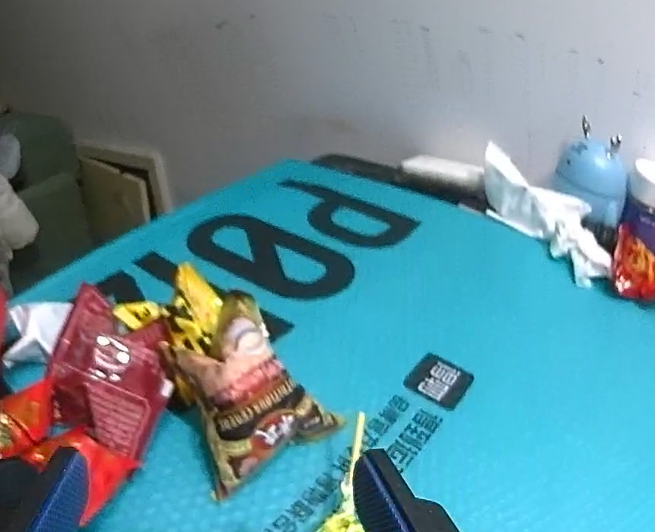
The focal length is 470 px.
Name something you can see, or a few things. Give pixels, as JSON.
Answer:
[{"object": "jar", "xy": [653, 206]}]

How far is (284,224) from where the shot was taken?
0.458m

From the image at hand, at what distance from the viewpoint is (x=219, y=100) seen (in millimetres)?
762

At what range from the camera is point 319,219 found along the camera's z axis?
46.6 cm

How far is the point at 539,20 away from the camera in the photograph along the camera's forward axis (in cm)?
42.6

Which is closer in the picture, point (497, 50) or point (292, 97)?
point (497, 50)

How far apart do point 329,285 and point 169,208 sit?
0.725 m

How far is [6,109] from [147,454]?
5.303 ft

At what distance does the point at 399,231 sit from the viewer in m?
0.447

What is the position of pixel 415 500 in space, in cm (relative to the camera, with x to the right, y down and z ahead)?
(2.1, 4.9, 9.2)

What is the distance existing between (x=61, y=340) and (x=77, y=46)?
967 millimetres

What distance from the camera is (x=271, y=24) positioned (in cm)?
62.8

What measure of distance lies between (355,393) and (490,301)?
0.148 meters

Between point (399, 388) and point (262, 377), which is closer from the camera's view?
point (262, 377)

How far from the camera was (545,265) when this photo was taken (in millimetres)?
405

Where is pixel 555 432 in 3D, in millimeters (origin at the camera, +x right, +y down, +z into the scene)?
(148, 95, 255)

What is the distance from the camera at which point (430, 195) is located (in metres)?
0.516

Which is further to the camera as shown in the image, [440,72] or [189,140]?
[189,140]
